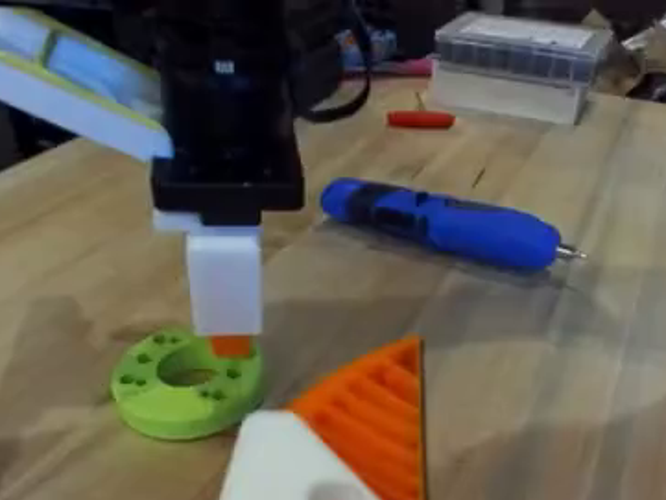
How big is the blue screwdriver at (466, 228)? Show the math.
Actual size ≈ 22.7 cm
Endpoints: (324, 192), (585, 258)
Apparent size = √((585 − 324)² + (258 − 192)²) = 269 px
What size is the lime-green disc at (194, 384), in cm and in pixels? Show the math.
Actual size ≈ 8.5 cm
Endpoints: (111, 384), (261, 384)
Apparent size = 261 − 111 = 150 px
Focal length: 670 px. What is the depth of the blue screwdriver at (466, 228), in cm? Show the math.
Distance from the camera = focal length × actual size / apparent size = 670 × 22.7 / 269 = 56.5 cm
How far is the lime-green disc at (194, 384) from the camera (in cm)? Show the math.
Distance from the camera = focal length × actual size / apparent size = 670 × 8.5 / 150 = 38.0 cm
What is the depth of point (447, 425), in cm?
40.1
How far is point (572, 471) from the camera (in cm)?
37.6
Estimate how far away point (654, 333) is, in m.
0.483
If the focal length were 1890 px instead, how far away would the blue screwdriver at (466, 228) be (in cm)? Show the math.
Distance from the camera = focal length × actual size / apparent size = 1890 × 22.7 / 269 = 159.5 cm
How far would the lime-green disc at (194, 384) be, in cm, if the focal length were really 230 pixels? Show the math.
Distance from the camera = focal length × actual size / apparent size = 230 × 8.5 / 150 = 13.0 cm
